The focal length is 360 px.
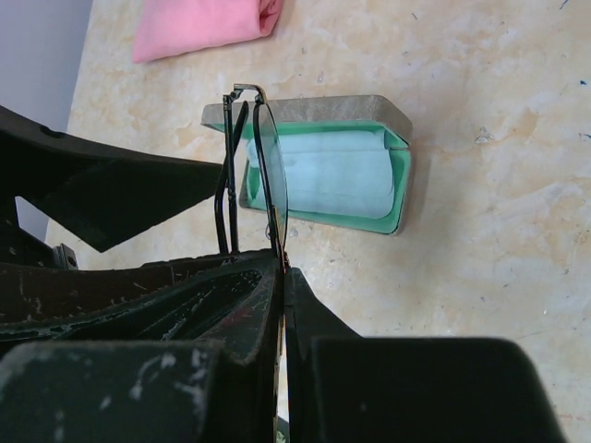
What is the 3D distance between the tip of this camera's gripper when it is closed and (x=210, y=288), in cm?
3.5

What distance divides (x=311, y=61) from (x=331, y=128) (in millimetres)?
100

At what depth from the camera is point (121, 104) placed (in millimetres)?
526

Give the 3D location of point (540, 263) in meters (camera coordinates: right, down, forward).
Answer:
(0.155, 0.025, 0.227)

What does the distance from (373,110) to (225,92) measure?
0.797 feet

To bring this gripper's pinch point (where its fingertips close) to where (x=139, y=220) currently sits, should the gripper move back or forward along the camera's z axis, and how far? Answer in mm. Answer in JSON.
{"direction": "forward", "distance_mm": 32}

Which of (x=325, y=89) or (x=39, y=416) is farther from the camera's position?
(x=325, y=89)

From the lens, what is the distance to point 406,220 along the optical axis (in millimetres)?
277

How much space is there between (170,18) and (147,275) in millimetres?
414

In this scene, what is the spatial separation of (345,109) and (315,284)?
6.18 inches

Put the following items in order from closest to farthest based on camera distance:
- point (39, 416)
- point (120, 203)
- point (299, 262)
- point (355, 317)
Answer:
point (39, 416) < point (120, 203) < point (355, 317) < point (299, 262)

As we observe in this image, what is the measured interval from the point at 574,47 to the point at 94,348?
30.2cm

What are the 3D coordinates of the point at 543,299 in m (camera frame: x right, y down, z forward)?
(0.155, 0.047, 0.224)

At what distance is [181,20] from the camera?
0.409 m

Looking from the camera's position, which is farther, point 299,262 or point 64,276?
point 299,262

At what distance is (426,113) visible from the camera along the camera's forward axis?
0.906ft

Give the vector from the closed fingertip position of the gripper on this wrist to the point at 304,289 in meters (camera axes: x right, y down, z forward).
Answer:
(0.007, 0.000, -0.034)

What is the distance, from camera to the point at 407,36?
0.951 ft

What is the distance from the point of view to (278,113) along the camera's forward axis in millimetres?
249

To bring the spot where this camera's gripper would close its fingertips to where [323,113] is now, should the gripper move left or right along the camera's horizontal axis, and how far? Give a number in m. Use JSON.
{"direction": "right", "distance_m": 0.022}

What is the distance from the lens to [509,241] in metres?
0.237

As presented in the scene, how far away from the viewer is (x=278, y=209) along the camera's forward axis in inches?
6.03

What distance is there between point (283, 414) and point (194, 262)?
59 mm

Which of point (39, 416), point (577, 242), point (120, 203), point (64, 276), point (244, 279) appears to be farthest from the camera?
point (577, 242)

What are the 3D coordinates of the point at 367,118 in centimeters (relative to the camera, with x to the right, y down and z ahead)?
(4.2, -6.2, 21.2)

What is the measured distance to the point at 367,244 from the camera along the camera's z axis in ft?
0.962

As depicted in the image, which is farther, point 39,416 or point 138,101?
point 138,101
